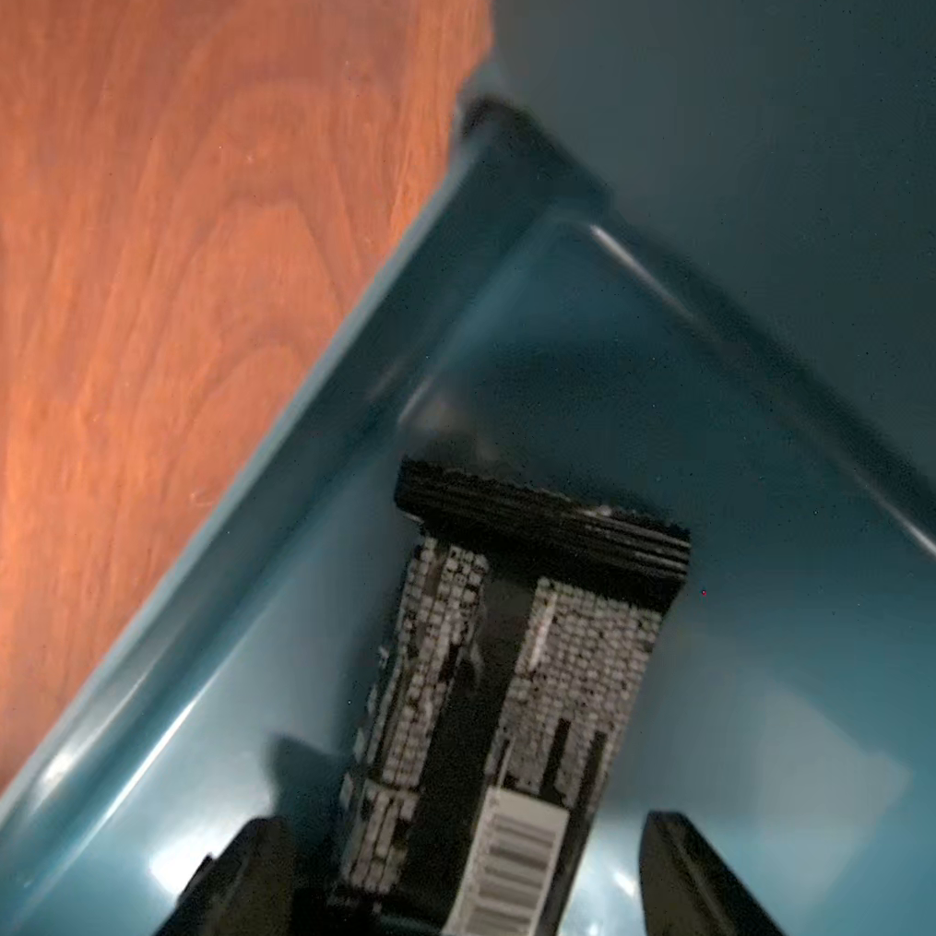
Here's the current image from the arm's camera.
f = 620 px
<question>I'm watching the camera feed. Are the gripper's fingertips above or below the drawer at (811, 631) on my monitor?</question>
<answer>The gripper's fingertips appear below the drawer at (811, 631) in the picture.</answer>
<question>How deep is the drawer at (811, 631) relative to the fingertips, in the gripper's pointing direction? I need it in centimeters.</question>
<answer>Still 4.1 centimeters.</answer>
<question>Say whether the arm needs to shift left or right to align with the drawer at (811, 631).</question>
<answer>Confirmed: right.</answer>
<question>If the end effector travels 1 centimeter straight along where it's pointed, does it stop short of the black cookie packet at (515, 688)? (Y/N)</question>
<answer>Y</answer>
